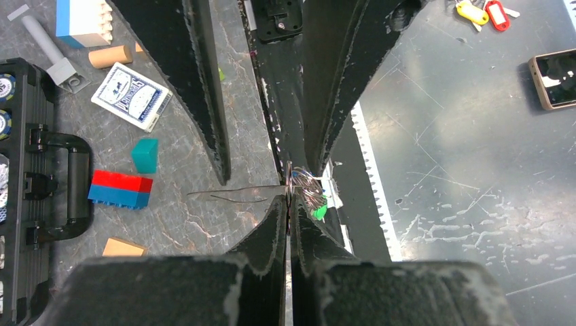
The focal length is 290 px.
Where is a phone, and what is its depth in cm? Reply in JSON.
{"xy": [553, 66], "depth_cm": 40.4}
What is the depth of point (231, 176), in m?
0.403
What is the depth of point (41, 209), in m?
0.364
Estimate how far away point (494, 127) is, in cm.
40.6
